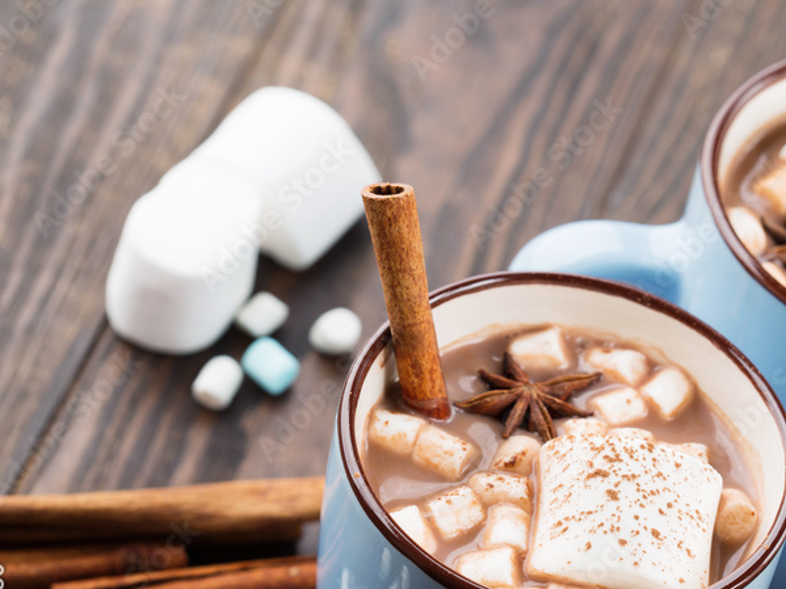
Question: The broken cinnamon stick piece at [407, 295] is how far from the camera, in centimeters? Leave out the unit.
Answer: 35.8

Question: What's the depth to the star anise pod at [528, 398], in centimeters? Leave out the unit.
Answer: 37.8

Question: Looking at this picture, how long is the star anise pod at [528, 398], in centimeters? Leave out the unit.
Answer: 2.8

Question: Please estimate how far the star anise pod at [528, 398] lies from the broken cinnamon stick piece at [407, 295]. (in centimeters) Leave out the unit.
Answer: 3.4

